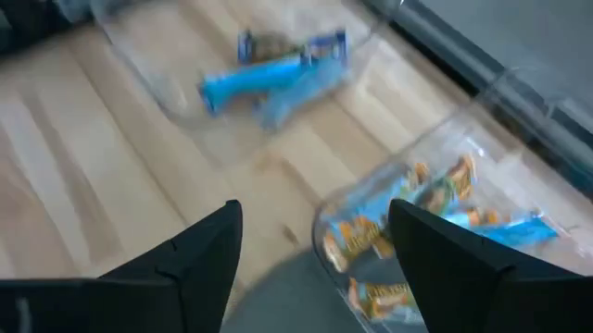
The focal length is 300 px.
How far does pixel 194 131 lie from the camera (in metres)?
0.335

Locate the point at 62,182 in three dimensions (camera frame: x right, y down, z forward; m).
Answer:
(-0.237, 0.018, 0.306)

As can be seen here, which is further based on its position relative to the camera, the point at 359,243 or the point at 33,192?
the point at 33,192

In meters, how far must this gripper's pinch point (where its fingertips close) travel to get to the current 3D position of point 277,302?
0.195

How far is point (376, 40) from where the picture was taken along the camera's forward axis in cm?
40.1

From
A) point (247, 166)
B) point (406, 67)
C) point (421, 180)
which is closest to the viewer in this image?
point (421, 180)

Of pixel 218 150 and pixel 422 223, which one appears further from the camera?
pixel 218 150

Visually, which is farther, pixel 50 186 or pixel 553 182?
pixel 553 182

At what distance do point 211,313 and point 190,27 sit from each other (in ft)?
1.320

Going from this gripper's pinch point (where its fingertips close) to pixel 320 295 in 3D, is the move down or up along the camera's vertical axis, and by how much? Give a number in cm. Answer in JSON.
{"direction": "down", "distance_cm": 10.1}

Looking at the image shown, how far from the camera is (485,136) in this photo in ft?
1.151

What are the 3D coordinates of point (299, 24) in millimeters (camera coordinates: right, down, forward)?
(7, -189, 405)

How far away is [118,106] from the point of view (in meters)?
0.343

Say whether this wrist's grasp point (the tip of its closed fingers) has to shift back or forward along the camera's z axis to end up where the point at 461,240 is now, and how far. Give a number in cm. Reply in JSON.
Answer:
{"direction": "back", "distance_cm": 3.7}

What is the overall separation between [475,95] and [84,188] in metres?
0.455

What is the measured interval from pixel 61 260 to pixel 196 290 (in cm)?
29.2

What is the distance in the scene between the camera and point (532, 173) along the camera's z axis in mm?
334

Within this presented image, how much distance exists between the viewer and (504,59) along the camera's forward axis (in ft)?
1.277

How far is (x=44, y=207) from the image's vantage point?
29.5 cm

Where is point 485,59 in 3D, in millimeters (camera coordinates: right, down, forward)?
(247, -137, 387)

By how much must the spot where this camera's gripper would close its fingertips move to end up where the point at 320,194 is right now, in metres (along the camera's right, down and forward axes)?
(0.016, 0.012, 0.204)

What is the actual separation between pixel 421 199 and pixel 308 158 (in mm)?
121

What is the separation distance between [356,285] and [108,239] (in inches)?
9.25

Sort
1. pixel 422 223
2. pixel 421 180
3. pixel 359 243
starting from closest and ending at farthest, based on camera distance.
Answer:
pixel 422 223 → pixel 359 243 → pixel 421 180

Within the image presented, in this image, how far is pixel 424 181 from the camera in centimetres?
29.7

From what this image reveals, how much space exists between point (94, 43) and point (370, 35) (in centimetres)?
35.6

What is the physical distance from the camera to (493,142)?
0.347 meters
